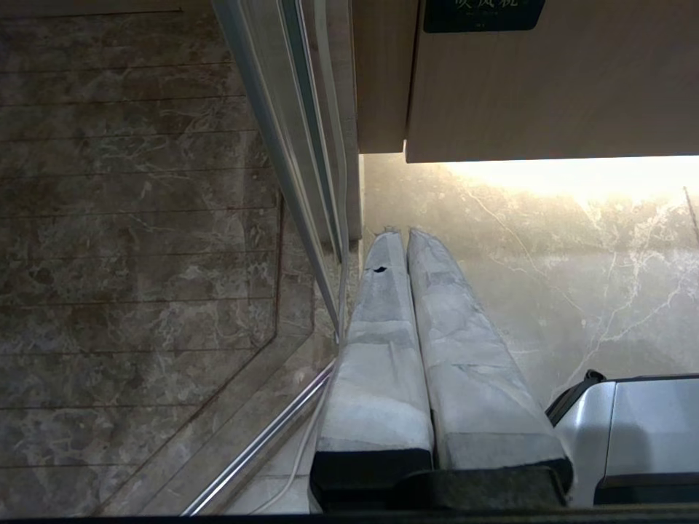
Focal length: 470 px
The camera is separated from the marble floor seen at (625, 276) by 798 millimetres.
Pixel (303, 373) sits 742 millimetres from the camera.
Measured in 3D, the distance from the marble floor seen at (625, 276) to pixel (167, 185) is 842 millimetres.
